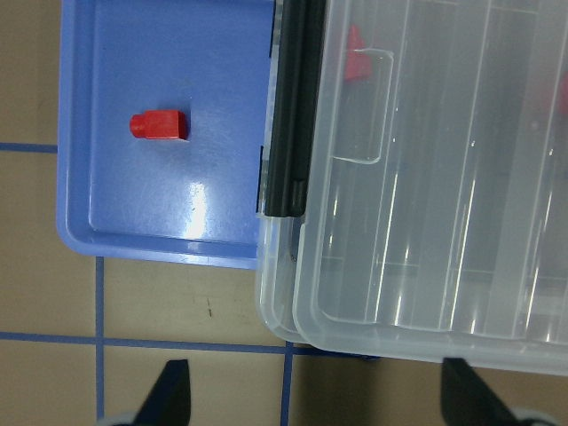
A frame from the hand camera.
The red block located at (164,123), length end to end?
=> That's around 63 mm.
